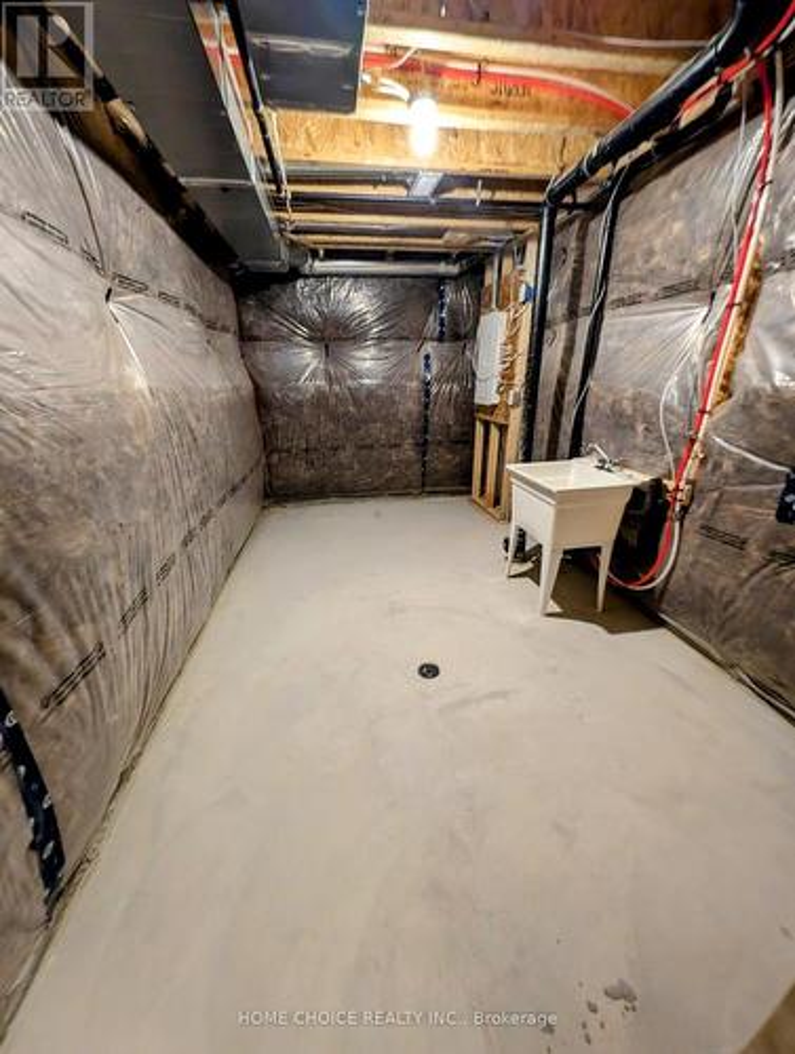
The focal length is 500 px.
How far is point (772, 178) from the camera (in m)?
2.11
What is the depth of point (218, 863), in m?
1.69
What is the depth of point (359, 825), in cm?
179.7
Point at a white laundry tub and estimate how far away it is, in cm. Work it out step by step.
Pixel: (568, 513)
Opposite edges: (509, 574), (614, 466)
Span in pixels = √((614 - 509)² + (574 - 466)²) = 151 px
Real span ≈ 85.0 cm
Depth = focal length · real span / span in pixels = 500 · 85.0 / 151 = 281.5 cm
